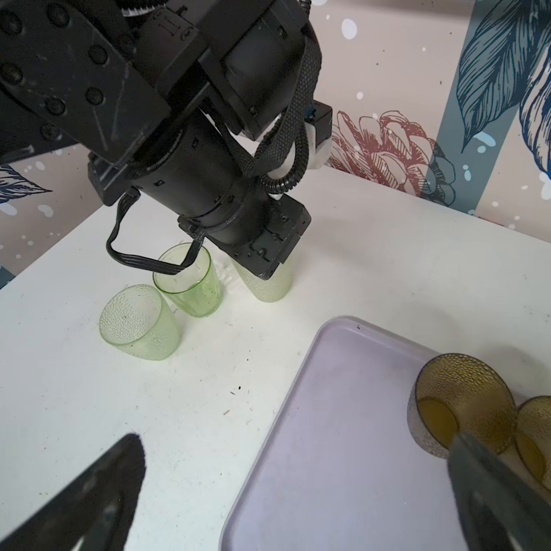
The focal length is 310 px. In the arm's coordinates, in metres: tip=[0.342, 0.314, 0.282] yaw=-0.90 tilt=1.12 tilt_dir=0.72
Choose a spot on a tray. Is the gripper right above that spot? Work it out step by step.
Tray: at (343, 486)
Where the gripper would land: (324, 497)
Gap right in the picture: about 0.019 m
Gap up in the picture: about 0.008 m
Picture right, in the arm's axes = (cos(yaw), sin(yaw)) = (cos(-0.90), sin(-0.90)) = (0.622, -0.783)
Picture up, in the arm's axes = (-sin(yaw), cos(yaw)) = (0.783, 0.622)
Move = gap right * picture right + gap up * picture up = 0.019 * (0.622, -0.783) + 0.008 * (0.783, 0.622) = (0.018, -0.010) m
Goal = tip + move = (0.342, 0.314) + (0.018, -0.010) = (0.360, 0.304) m
Distance to move = sqrt(0.018^2 + (-0.010)^2) = 0.021 m
Lined up (within 0.02 m)? 0.021 >= 0.02, so no
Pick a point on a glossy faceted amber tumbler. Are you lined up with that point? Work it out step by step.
Glossy faceted amber tumbler: at (462, 398)
Where the gripper would land: (324, 497)
Gap right in the picture: about 0.142 m
Gap up in the picture: about 0.071 m
Picture right, in the arm's axes = (cos(yaw), sin(yaw)) = (cos(-0.90), sin(-0.90)) = (0.622, -0.783)
Picture up, in the arm's axes = (-sin(yaw), cos(yaw)) = (0.783, 0.622)
Move = gap right * picture right + gap up * picture up = 0.142 * (0.622, -0.783) + 0.071 * (0.783, 0.622) = (0.144, -0.067) m
Goal = tip + move = (0.342, 0.314) + (0.144, -0.067) = (0.486, 0.247) m
Distance to move = sqrt(0.144^2 + (-0.067)^2) = 0.159 m
Lined up (within 0.02 m)? 0.159 >= 0.02, so no
